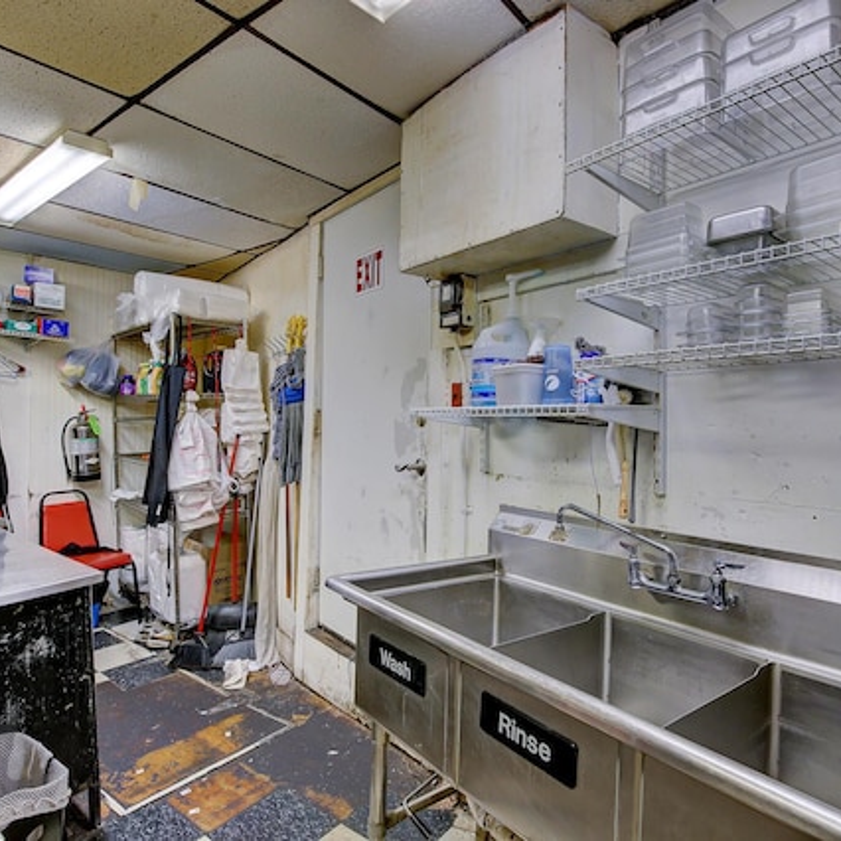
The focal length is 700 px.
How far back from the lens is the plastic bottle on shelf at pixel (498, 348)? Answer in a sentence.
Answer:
The plastic bottle on shelf at pixel (498, 348) has a depth from the camera of 1.86 meters.
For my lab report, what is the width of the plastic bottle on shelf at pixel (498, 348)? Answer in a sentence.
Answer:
Side to side, the width of the plastic bottle on shelf at pixel (498, 348) is about 0.14 meters.
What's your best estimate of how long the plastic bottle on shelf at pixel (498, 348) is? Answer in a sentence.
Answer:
In the real world, the longest dimension of the plastic bottle on shelf at pixel (498, 348) is about 0.38 meters.
